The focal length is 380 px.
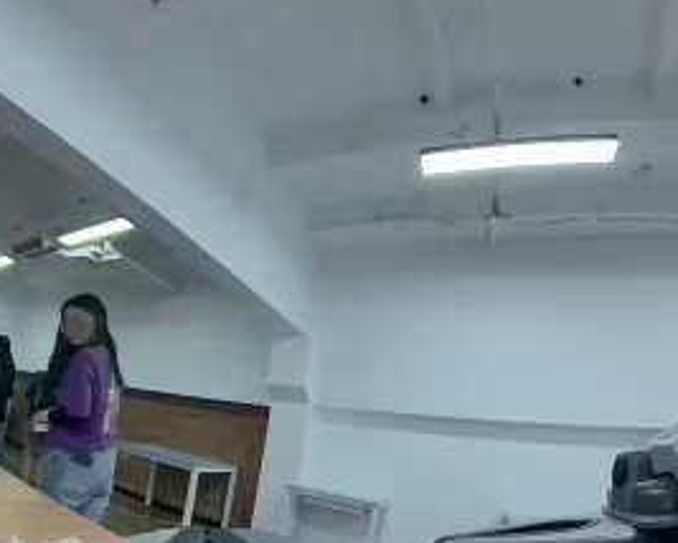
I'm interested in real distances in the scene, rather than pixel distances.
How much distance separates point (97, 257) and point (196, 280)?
1.265 m

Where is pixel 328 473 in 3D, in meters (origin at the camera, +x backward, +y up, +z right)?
(-3.196, -1.781, -0.003)

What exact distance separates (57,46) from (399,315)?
323.3 cm

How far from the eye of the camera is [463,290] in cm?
362.6

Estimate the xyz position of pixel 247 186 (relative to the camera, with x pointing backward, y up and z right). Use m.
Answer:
(-2.779, 0.636, -0.636)

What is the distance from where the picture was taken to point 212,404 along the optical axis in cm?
379.6

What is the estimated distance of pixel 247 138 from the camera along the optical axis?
2.869m

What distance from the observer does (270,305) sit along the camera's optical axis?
9.680 feet

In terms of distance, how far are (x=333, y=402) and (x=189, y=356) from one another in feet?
5.970

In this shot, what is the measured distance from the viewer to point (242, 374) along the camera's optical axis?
3.873 m

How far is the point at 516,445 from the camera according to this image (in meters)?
3.050

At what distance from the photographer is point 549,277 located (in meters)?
3.526

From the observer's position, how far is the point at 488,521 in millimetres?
2817

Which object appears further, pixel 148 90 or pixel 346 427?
pixel 346 427

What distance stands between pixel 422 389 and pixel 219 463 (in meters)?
2.041

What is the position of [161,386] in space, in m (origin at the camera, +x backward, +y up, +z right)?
(-3.993, -1.342, -2.030)

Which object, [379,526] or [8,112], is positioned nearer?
[8,112]

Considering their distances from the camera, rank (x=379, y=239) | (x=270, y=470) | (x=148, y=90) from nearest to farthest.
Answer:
(x=148, y=90), (x=270, y=470), (x=379, y=239)

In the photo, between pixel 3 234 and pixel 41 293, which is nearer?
pixel 3 234

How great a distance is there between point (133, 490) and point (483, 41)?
5.210 meters

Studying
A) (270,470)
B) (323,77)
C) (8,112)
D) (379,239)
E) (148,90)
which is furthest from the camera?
(379,239)

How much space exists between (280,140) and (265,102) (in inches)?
15.41

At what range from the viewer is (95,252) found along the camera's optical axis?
3.551m
